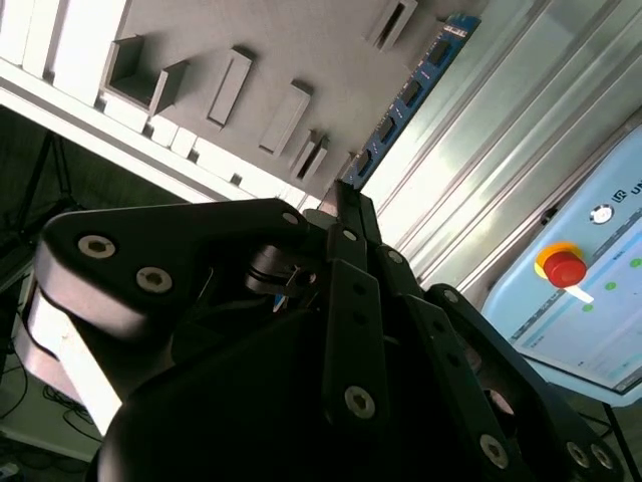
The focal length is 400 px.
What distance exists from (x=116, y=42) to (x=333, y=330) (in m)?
0.26

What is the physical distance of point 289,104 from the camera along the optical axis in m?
0.29

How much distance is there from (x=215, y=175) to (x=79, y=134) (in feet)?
0.37

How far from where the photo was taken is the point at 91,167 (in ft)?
3.89

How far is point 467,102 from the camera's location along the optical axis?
0.980ft

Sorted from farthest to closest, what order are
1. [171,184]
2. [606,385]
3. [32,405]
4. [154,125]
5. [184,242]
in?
[32,405] → [606,385] → [171,184] → [154,125] → [184,242]

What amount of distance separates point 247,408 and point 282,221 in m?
0.06

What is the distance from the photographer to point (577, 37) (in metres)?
0.28

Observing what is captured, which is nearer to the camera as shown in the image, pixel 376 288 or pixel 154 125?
pixel 376 288

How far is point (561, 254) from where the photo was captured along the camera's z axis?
0.32 meters

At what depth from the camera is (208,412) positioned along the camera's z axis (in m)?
0.06

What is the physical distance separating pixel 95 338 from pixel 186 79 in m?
0.27

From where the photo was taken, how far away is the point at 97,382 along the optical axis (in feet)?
0.22

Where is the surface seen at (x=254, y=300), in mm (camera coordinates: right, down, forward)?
(-18, 17, 107)

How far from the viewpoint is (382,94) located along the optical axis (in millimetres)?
293

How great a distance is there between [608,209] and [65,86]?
429 mm

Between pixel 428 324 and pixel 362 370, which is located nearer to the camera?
pixel 362 370

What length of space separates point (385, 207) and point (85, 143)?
0.26 meters

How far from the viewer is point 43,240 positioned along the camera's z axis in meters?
0.07

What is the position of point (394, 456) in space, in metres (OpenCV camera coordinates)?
(0.013, 0.037, 0.067)

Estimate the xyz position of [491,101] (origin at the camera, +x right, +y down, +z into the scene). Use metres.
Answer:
(0.130, -0.103, 0.298)

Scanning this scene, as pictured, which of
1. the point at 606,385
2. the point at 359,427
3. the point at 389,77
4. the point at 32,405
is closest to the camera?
the point at 359,427

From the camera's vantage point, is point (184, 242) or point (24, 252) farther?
point (24, 252)
